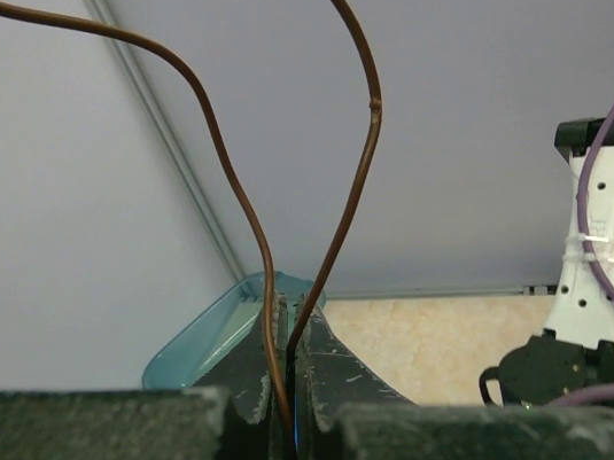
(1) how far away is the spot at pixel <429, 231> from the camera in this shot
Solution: 0.967 meters.
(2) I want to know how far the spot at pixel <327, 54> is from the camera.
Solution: 0.830 meters.
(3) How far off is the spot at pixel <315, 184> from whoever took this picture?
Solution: 0.992 meters.
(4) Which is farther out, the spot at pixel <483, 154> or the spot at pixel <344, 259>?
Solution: The spot at pixel <344, 259>.
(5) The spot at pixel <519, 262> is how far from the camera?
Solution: 0.940 meters.
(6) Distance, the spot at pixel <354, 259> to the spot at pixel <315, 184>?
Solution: 0.194 meters.
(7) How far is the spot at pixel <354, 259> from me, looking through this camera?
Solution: 1.071 meters.
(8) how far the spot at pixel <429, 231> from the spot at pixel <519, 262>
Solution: 0.174 meters.
